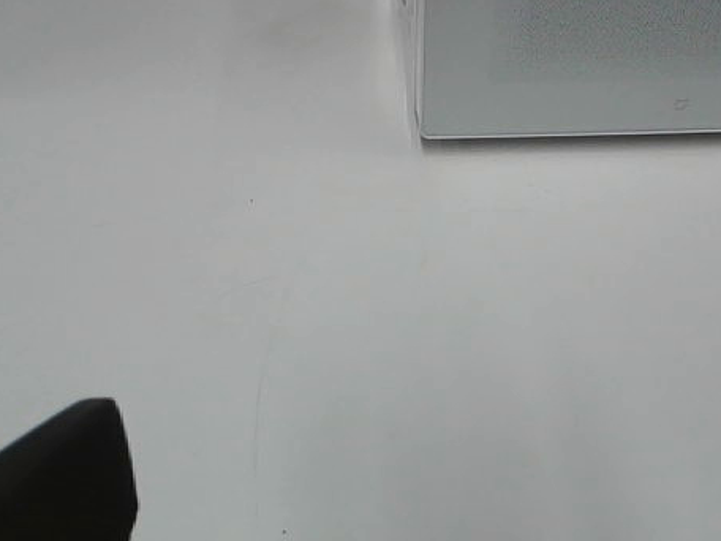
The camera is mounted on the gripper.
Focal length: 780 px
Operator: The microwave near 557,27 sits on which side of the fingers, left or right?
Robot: right
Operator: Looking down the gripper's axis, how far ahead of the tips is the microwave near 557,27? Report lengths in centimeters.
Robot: 38.9
